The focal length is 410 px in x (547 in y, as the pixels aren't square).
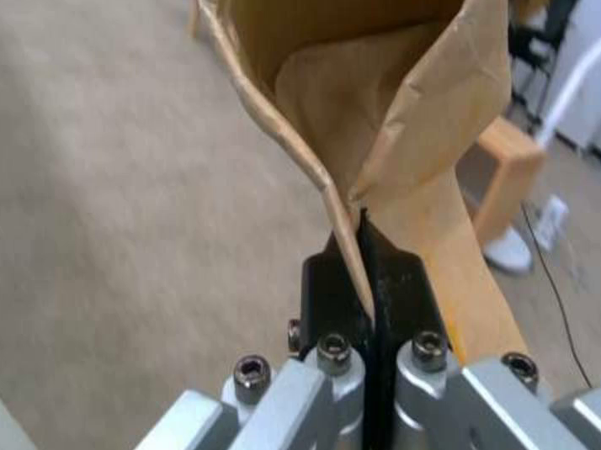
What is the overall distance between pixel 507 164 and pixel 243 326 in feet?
2.412

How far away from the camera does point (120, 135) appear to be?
128.2 centimetres

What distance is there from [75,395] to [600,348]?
61.61 inches

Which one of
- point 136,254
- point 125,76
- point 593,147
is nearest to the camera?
point 136,254

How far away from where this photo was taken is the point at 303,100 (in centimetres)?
17.0

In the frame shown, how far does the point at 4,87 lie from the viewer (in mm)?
1250

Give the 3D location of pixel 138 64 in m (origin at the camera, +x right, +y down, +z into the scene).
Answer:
(-0.637, -0.474, 1.660)

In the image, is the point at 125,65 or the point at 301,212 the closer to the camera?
the point at 301,212

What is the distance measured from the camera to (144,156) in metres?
1.253

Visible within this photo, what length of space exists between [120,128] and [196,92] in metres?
0.424

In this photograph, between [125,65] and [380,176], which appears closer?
[380,176]

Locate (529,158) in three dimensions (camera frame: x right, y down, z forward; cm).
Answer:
(64.0, -14.0, 112.1)

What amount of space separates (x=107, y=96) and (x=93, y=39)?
398 mm

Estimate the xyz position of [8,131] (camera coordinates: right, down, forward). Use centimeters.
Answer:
(-77.0, -18.4, 111.9)

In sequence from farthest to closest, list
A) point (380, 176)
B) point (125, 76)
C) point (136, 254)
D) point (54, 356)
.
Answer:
point (125, 76) → point (136, 254) → point (54, 356) → point (380, 176)

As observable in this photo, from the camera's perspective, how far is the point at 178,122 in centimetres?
145.2

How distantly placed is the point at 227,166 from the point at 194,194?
0.638ft

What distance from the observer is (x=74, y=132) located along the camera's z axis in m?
1.216

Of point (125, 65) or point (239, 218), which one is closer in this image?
point (239, 218)

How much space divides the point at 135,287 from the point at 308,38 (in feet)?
2.733

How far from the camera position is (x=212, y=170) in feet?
4.319

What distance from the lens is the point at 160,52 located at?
1.806 metres

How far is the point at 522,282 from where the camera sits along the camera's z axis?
1.488 m
